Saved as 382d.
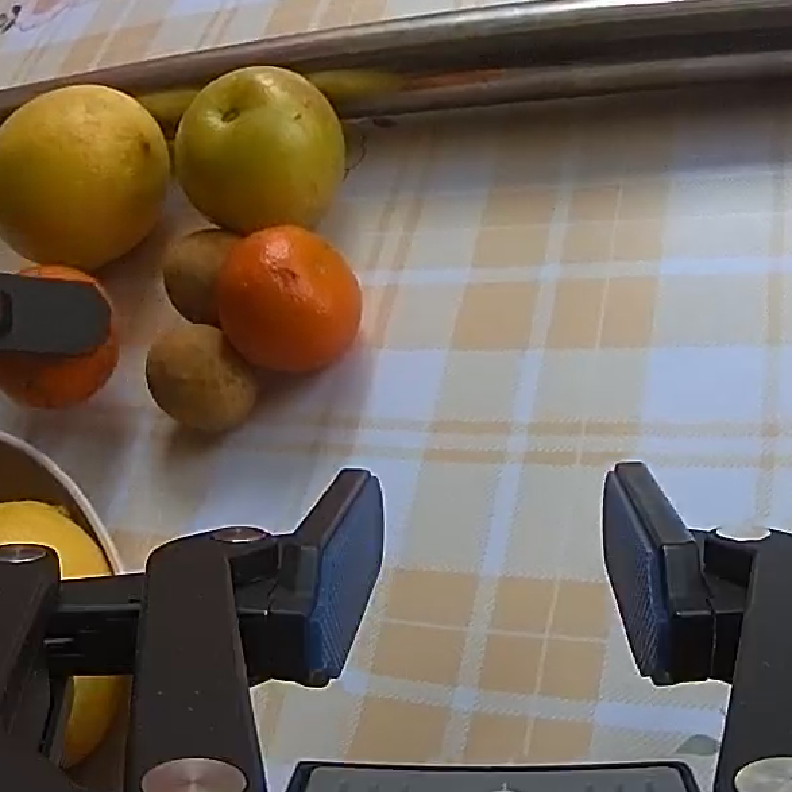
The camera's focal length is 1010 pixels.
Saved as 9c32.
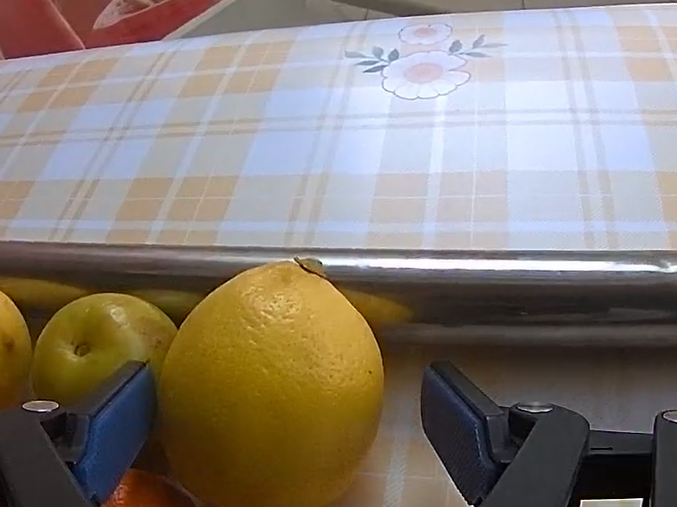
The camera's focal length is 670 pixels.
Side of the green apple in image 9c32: left.
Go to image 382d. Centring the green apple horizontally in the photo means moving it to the right.
